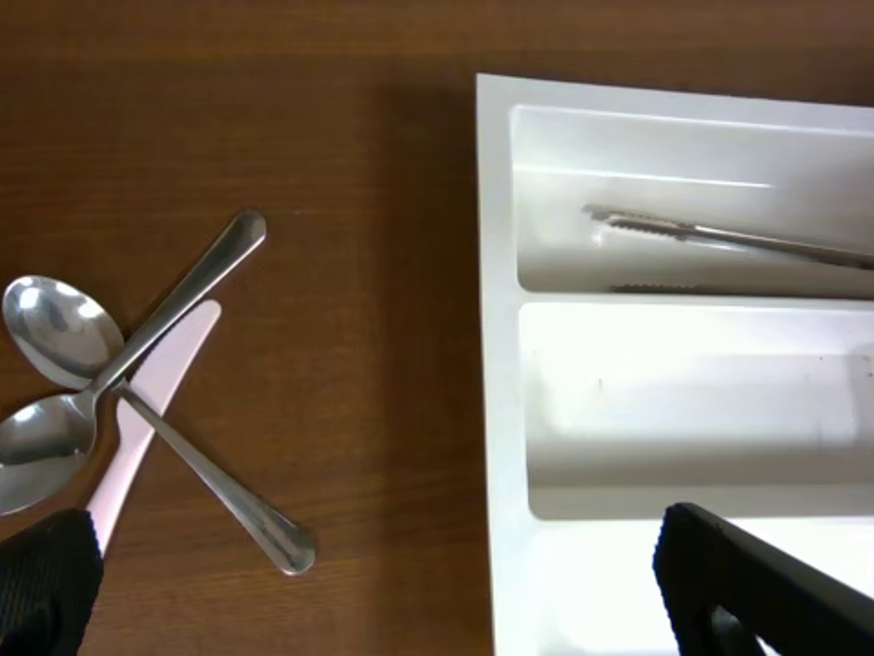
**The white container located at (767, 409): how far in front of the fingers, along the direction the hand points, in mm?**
203 mm

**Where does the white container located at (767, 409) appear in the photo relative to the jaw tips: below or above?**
above

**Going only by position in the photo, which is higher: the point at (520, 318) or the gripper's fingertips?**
the point at (520, 318)

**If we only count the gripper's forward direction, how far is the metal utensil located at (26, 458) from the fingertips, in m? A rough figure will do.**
0.14 m

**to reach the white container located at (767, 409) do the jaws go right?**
yes

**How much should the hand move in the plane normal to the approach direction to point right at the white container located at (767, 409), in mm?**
214 mm right, 111 mm down

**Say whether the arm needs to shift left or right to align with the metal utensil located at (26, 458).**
left

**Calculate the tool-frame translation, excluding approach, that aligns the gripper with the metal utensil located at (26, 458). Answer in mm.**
160 mm left, 96 mm down

